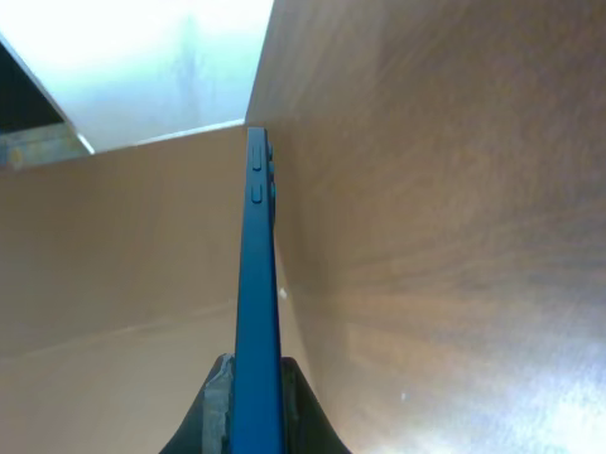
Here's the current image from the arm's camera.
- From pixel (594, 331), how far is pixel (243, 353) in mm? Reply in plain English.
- That's roughly 222 millimeters.
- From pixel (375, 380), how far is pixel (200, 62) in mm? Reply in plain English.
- That's roughly 563 millimeters.
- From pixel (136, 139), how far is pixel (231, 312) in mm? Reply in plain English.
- That's roughly 452 millimeters.
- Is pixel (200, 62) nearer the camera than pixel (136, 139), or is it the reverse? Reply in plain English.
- Looks like pixel (200, 62).
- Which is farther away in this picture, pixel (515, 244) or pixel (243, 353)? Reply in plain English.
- Pixel (515, 244) sits farther back.
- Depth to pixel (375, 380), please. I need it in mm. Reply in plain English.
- About 548 millimeters.
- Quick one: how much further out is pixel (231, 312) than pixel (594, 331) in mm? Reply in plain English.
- It's 684 millimeters farther away.
